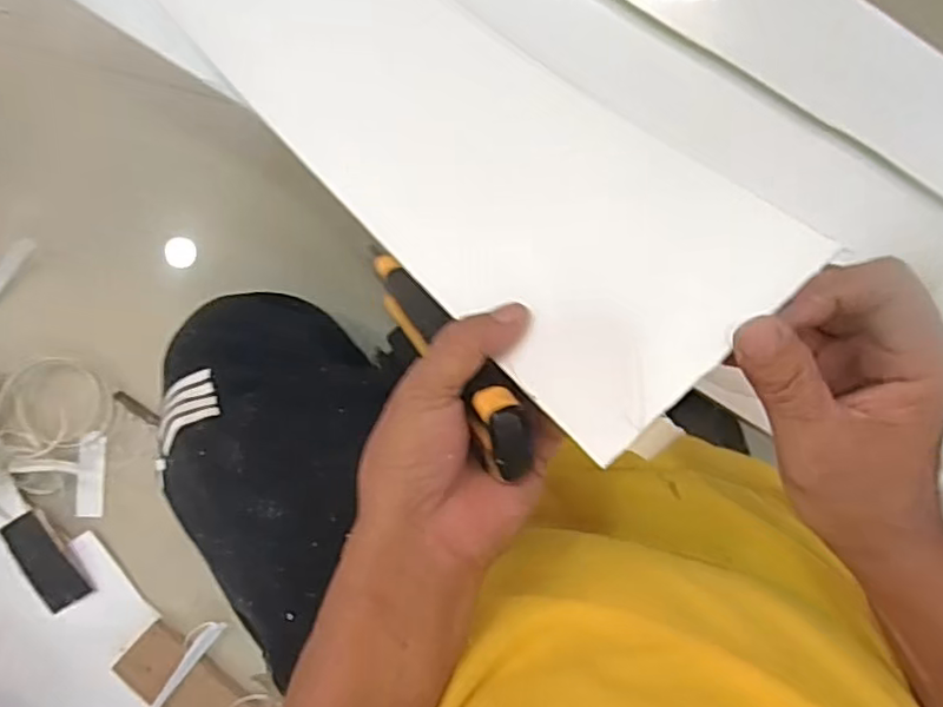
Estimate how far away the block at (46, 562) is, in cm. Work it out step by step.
Opposite edges: (15, 517), (76, 604)
True size across the view ≈ 10.7 cm
Apparent size = sqrt((76 - 15)^2 + (604 - 517)^2) = 106 px
Focal length ≈ 730 px
Distance from the camera = focal length * true size / apparent size = 730 * 10.7 / 106 = 73.7 cm
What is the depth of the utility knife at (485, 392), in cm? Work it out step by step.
Opposite edges: (384, 252), (526, 476)
True size across the view ≈ 12.5 cm
Apparent size = sqrt((526 - 384)^2 + (476 - 252)^2) = 265 px
Distance from the camera = focal length * true size / apparent size = 730 * 12.5 / 265 = 34.4 cm
